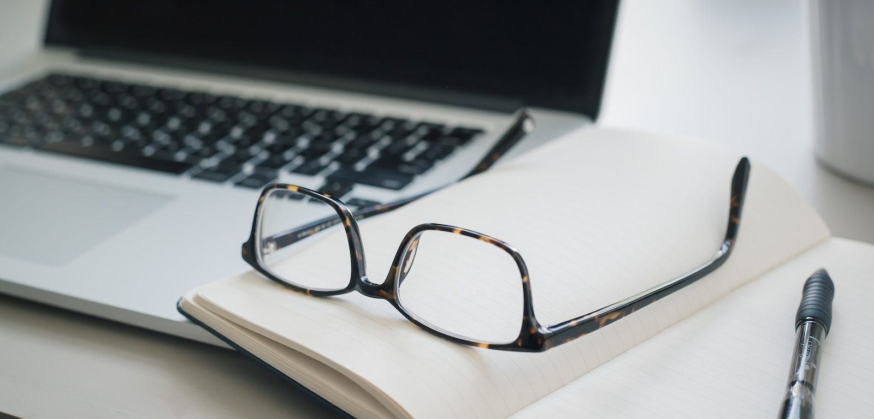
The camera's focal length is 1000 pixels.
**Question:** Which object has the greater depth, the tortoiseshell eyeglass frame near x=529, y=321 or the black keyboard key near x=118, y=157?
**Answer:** the black keyboard key

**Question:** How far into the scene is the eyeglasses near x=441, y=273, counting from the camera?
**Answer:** about 35.8 cm

